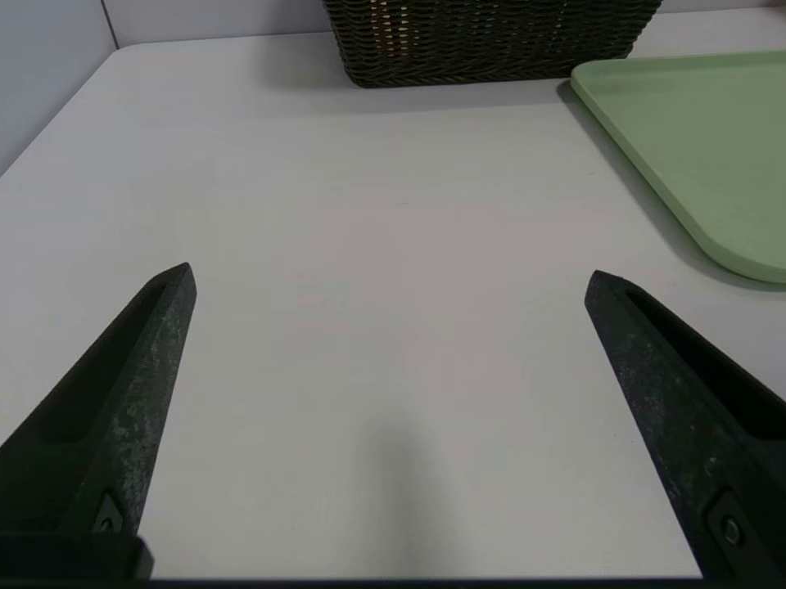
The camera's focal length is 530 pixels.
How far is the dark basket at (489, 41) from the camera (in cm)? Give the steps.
Actual span ≈ 23.9 cm
Edges: (337, 44), (634, 44)
Apparent span = 634 − 337 = 297 px
Distance from the camera = focal length × actual span / apparent span = 530 × 23.9 / 297 = 42.6 cm
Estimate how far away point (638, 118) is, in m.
0.375
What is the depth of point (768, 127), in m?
0.355
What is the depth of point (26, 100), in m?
0.418
